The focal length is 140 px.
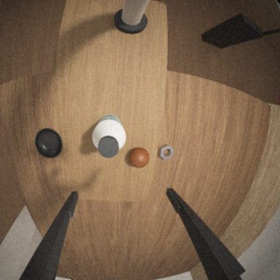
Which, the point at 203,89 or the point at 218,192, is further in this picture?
the point at 218,192

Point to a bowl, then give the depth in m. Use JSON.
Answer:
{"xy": [48, 143], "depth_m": 0.335}

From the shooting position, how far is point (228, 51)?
123.3 cm

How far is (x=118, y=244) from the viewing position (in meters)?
0.52

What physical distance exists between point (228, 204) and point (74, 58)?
35.90 inches

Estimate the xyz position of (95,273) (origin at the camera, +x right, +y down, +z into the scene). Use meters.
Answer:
(-0.267, 0.959, 0.617)

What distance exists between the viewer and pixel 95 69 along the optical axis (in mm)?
316

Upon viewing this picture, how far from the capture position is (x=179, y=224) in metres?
0.55

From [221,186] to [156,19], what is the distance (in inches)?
26.48

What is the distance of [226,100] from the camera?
16.41 inches

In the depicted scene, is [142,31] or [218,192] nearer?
[142,31]

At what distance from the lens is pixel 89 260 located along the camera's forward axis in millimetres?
543

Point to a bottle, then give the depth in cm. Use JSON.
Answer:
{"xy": [109, 142], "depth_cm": 18.5}

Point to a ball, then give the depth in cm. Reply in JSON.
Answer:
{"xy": [139, 157], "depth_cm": 34.8}

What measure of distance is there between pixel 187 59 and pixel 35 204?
1603 mm

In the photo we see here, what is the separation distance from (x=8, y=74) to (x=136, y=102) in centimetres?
149.9

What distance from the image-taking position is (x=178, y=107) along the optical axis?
1.276 ft

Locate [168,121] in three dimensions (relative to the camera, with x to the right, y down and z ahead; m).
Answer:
(0.084, -0.053, 0.395)

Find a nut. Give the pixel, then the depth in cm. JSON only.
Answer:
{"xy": [167, 153], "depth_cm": 41.5}

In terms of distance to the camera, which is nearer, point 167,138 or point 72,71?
point 72,71

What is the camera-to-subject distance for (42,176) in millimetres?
361
